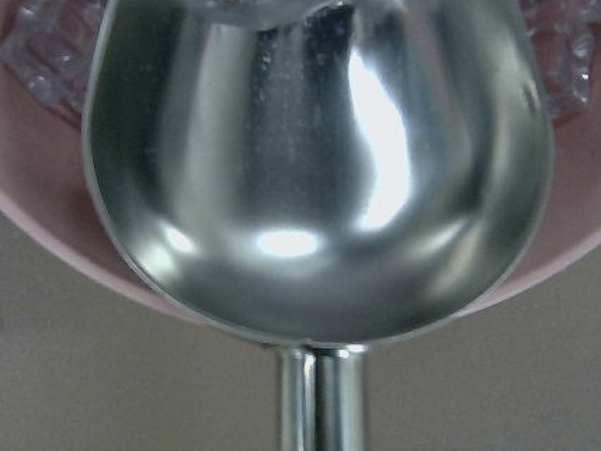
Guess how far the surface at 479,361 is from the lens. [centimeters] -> 28.4 cm
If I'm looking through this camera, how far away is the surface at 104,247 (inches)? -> 6.2 in
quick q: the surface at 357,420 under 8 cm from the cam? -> No
